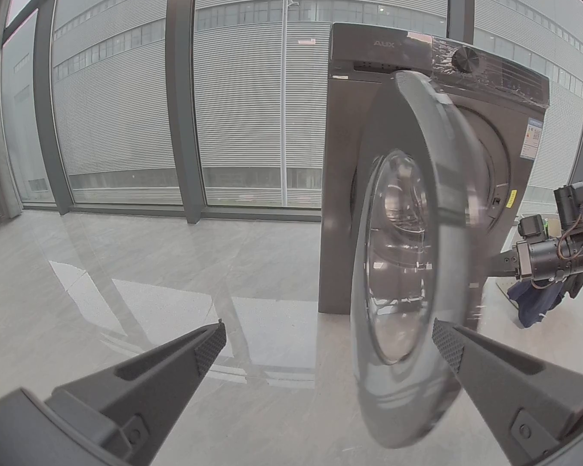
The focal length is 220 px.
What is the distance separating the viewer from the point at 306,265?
100.9 cm

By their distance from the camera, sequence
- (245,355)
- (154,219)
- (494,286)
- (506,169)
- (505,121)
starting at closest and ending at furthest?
(505,121) < (506,169) < (245,355) < (494,286) < (154,219)

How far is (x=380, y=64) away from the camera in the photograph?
34.7 cm

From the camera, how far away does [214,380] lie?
576mm

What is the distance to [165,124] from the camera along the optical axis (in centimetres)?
119.5

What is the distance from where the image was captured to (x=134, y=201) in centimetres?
152.4

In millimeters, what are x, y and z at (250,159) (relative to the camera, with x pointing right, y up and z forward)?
(-249, 426, 1277)

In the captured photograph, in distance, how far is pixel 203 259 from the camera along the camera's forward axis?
1067 mm

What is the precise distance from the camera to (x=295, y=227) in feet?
4.295

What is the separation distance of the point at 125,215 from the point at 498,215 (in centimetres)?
209.1

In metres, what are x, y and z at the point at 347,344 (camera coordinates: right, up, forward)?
(0.169, -0.358, 0.658)

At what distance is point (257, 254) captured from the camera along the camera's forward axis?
3.584ft

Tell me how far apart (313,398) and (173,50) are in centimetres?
154.2

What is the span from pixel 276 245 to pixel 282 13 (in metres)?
1.219

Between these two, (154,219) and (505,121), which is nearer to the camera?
(505,121)

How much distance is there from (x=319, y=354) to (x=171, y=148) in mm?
1370

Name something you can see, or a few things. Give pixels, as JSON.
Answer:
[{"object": "door", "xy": [411, 262]}]

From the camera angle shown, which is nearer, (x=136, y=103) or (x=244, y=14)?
(x=244, y=14)
